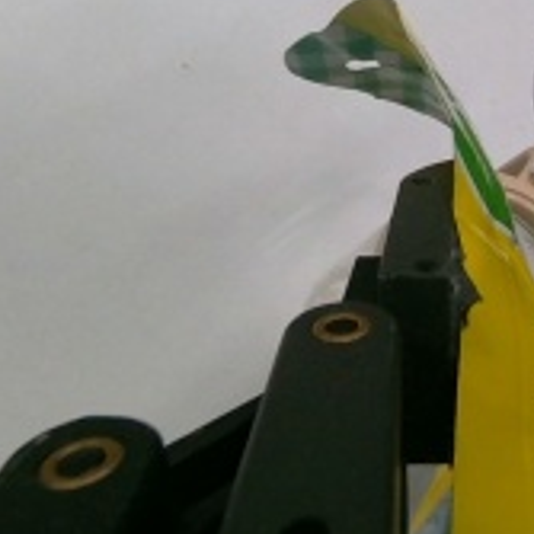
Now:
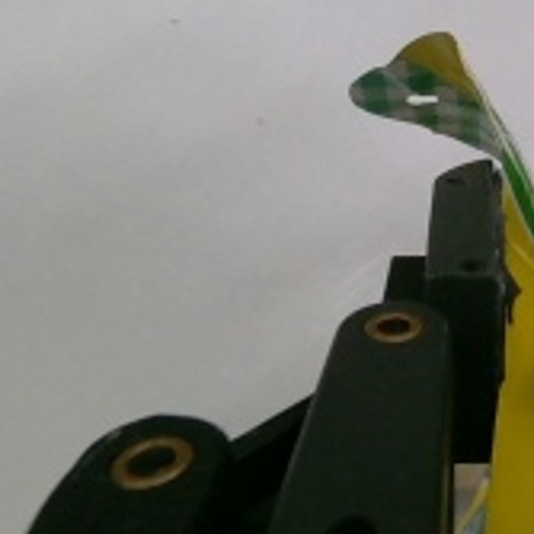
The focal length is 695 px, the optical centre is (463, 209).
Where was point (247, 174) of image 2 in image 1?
[172, 119]
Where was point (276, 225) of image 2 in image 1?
[203, 171]
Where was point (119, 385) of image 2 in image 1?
[35, 332]
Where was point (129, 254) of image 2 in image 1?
[45, 199]
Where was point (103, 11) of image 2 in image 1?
out of view
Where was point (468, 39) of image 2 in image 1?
out of view
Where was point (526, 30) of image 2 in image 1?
out of view
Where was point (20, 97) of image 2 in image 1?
out of view
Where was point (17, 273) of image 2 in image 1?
out of view
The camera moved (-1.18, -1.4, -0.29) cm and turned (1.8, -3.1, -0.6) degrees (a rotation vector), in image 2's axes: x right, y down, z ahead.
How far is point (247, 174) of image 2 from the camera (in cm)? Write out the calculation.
Same point in image 1: (172, 119)
Lens distortion: small
With the camera's turn undone = (172, 119) rotated by (-1.8, 3.1, 0.6) degrees = (217, 140)
Disparity in y = 140 - 174 = -34 px
Pixels from centre = 140 - 209 = -69 px
Depth = (focal length * move down - pixels from centre * move ahead) / disparity = (695 * (-1.4) - (-69) * (-0.29)) / (-34) = (-973 - 20.01) / (-34) = -993.01 / (-34) = 29.2 cm
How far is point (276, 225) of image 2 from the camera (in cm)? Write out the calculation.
Same point in image 1: (203, 171)
Lens distortion: small
With the camera's turn undone = (203, 171) rotated by (-1.8, 3.1, 0.6) degrees = (246, 191)
Disparity in y = 191 - 225 = -34 px
Pixels from centre = 191 - 209 = -18 px
Depth = (focal length * move down - pixels from centre * move ahead) / disparity = (695 * (-1.4) - (-18) * (-0.29)) / (-34) = (-973 - 5.22) / (-34) = -978.22 / (-34) = 28.8 cm
